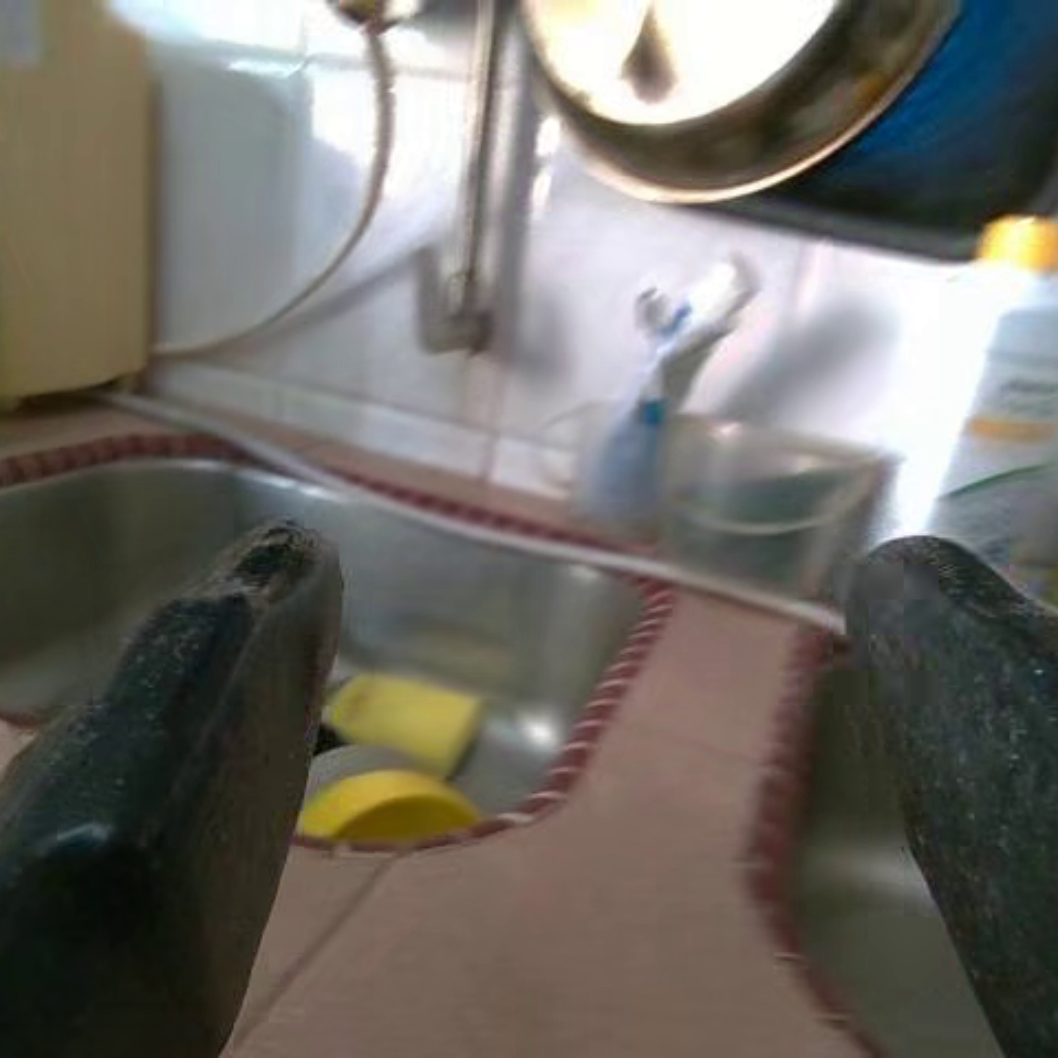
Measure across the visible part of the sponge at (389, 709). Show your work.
Actual size ≈ 9.6 cm
Endpoints: (338, 690), (470, 741)
Size in pixels = √((470 − 338)² + (741 − 690)²) = 142 px
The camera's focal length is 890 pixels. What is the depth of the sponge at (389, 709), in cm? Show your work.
Depth = focal length × actual size / size in pixels = 890 × 9.6 / 142 = 60.2 cm
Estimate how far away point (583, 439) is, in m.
0.576
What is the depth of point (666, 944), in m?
0.254
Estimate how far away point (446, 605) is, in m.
0.603
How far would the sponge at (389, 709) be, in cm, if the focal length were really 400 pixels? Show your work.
Depth = focal length × actual size / size in pixels = 400 × 9.6 / 142 = 27.0 cm
